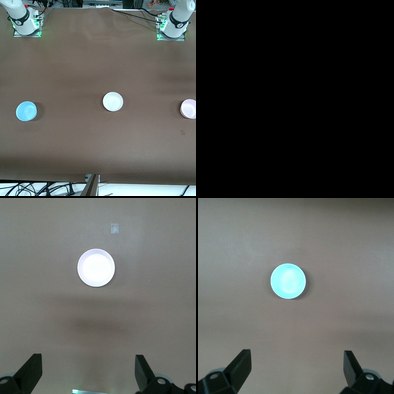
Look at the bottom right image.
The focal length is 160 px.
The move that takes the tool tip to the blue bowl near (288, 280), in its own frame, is 2.3 in to the left, 2.7 in up and 16.7 in forward.
